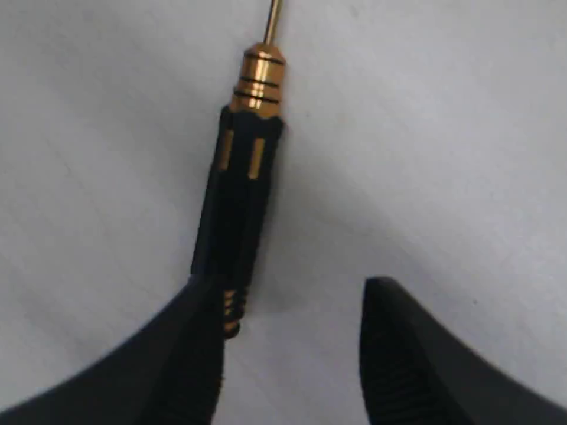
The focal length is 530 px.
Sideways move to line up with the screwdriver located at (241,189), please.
Left by 1.4 centimetres.
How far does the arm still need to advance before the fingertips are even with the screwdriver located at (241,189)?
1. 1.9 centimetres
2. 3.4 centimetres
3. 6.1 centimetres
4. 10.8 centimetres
2
